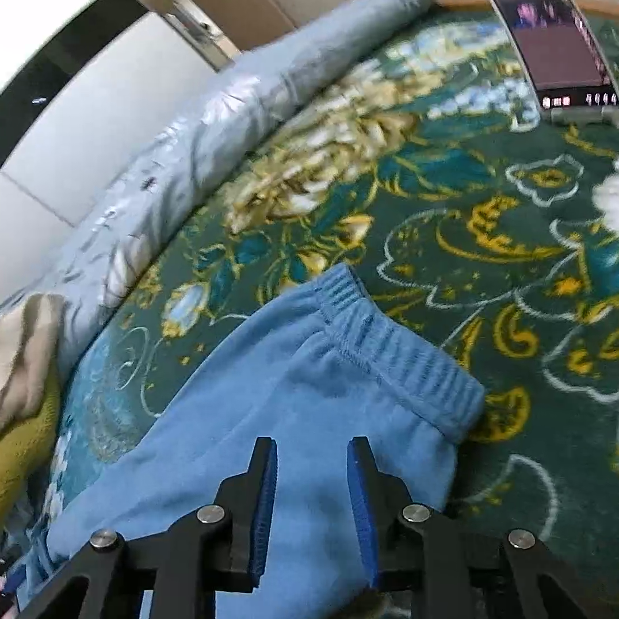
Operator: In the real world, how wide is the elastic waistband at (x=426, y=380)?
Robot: 2.7 cm
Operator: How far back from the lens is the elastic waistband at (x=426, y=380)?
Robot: 14.8 cm
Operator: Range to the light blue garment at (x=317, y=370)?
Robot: 18.2 cm
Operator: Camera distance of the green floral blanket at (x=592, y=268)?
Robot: 13.3 cm
